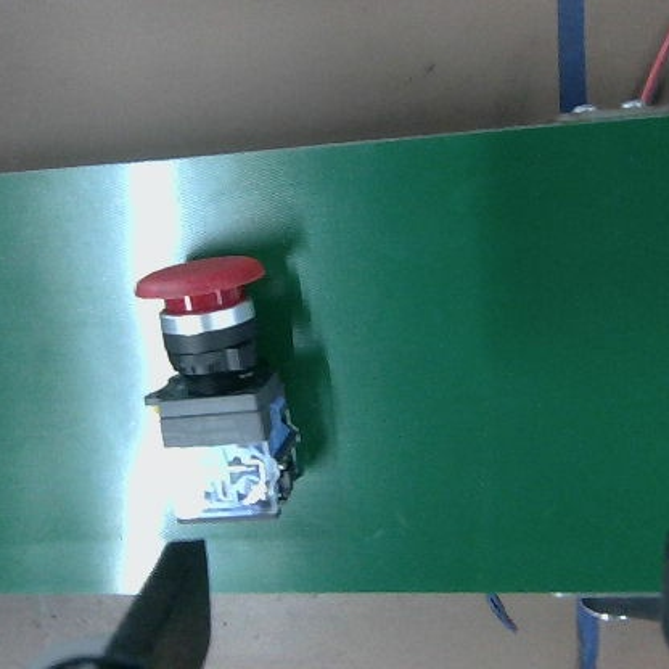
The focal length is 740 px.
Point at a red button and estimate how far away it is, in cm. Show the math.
Pixel: (203, 283)
Edge pixels: (135, 291), (254, 280)
Apparent size = √((254 − 135)² + (291 − 280)²) = 120 px
Actual size ≈ 3.5 cm
Depth = focal length × actual size ÷ apparent size = 740 × 3.5 ÷ 120 = 21.6 cm
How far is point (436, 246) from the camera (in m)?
0.24
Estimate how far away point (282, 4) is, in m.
0.30
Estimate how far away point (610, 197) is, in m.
0.23
